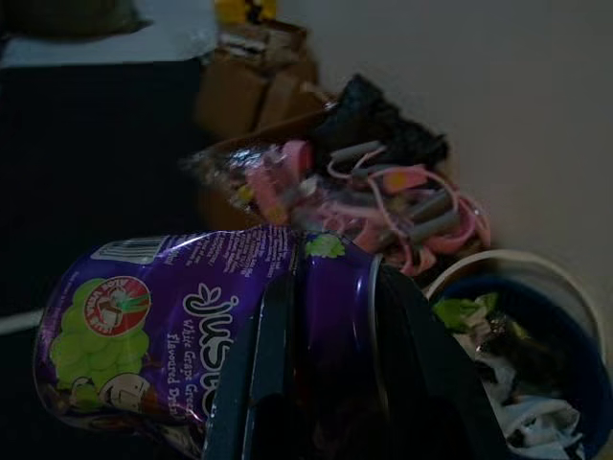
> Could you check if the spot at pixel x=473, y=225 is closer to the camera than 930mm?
yes
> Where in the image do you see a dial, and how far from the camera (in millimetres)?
I can't answer that: there isn't a dial in the photo.
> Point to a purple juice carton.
x=181, y=332
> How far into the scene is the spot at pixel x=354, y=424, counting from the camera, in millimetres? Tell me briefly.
The distance between the lens and the spot at pixel x=354, y=424 is 86mm.
